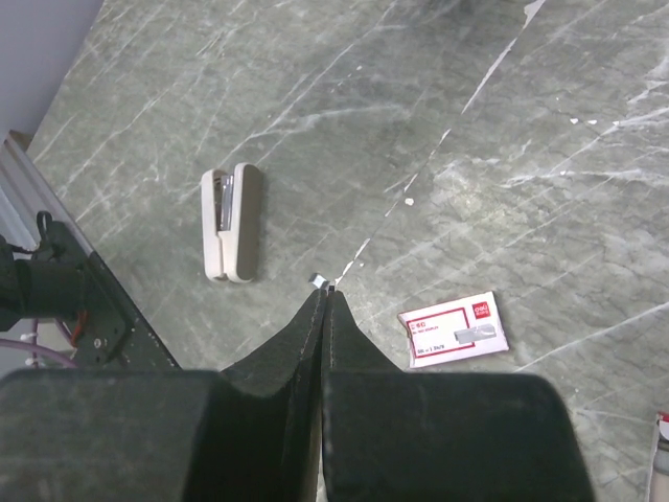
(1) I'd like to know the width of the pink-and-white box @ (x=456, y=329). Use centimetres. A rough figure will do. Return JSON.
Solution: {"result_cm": 4}
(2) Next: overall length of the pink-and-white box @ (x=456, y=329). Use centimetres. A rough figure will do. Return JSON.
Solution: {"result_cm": 6}
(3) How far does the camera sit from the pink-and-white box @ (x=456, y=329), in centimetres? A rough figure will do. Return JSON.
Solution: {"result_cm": 28}
